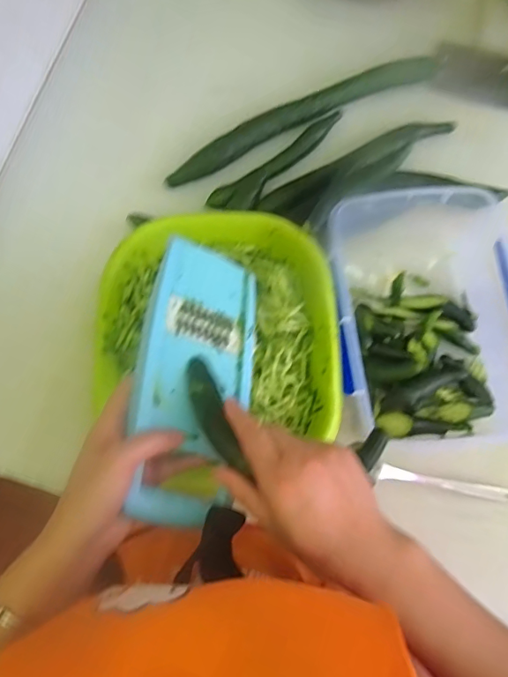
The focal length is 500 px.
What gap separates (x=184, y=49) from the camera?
88.7cm

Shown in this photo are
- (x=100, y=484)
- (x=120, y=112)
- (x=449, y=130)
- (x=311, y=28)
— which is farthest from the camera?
(x=311, y=28)

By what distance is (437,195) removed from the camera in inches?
24.50

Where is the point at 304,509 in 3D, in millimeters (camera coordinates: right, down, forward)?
(36, 121, 357)

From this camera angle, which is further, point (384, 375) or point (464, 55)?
point (464, 55)

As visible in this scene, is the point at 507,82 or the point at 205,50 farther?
the point at 205,50

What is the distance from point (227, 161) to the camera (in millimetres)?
730

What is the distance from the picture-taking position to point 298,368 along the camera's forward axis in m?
0.583

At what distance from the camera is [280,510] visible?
360mm

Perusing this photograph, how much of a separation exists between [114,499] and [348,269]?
1.429 feet

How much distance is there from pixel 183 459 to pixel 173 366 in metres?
0.083

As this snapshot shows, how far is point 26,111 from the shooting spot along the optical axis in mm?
765

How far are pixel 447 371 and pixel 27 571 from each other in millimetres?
526

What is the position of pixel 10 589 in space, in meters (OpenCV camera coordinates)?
(-0.171, 0.176, 0.354)

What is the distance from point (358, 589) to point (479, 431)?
0.382m

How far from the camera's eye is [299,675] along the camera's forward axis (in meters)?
0.229

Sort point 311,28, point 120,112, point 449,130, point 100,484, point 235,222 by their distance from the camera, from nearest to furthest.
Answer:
1. point 100,484
2. point 235,222
3. point 449,130
4. point 120,112
5. point 311,28

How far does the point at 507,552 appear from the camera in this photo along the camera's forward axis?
2.093ft

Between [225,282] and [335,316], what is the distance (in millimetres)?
140

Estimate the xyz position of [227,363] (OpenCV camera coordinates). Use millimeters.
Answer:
(-25, 24, 486)

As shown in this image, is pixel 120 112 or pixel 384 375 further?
pixel 120 112

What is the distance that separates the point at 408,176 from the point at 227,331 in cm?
37.6

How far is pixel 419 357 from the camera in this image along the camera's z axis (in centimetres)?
62.7
